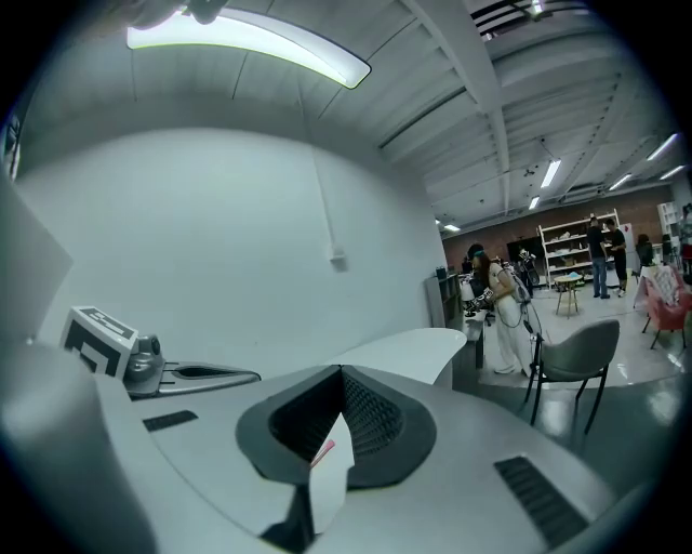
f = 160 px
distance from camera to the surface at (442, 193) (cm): 274.8
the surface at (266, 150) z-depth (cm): 76.1
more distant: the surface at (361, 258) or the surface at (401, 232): surface at (401, 232)
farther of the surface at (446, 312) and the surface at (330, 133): surface at (446, 312)
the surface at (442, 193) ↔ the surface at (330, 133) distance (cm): 274.2
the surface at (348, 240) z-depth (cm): 104.4
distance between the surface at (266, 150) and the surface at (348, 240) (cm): 75.9
